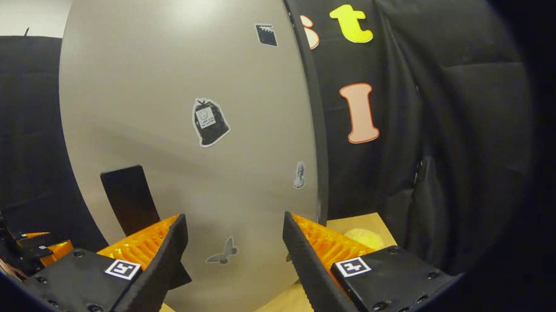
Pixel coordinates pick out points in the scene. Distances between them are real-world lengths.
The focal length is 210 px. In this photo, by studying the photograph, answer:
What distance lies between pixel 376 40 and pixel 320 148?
0.94 m

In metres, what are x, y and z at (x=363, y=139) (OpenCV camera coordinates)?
(0.441, -0.080, 0.962)

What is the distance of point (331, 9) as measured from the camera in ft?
2.65

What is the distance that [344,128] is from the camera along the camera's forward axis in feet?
3.11

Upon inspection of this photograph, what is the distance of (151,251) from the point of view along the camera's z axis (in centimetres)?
8.2

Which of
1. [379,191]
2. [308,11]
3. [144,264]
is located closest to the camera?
[144,264]

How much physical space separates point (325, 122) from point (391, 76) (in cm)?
48.5

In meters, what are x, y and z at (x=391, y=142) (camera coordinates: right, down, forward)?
(0.615, -0.061, 0.953)

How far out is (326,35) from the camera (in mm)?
843

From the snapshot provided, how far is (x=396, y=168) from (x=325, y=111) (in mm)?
524

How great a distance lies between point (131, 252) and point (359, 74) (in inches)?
42.69

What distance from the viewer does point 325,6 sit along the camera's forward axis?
801 millimetres

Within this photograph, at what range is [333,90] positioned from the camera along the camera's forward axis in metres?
0.91

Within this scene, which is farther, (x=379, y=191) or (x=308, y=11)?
(x=379, y=191)

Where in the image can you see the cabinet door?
[182, 141]

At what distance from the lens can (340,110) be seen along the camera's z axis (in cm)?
93.0

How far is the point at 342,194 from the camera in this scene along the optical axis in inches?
40.39

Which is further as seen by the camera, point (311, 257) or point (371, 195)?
point (371, 195)
